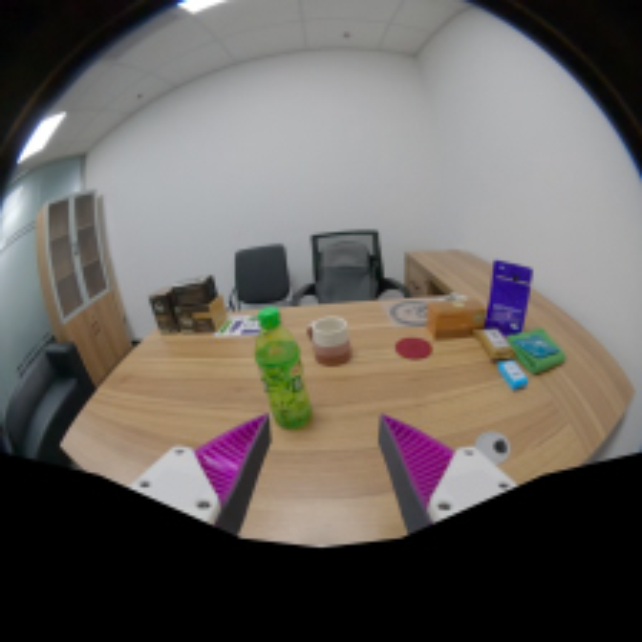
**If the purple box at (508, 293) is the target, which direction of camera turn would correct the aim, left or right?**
Right.

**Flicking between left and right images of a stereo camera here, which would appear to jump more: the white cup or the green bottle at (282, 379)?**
The green bottle.

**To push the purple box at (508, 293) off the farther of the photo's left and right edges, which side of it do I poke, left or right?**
Right.

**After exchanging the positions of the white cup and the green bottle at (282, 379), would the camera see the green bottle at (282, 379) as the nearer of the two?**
No.

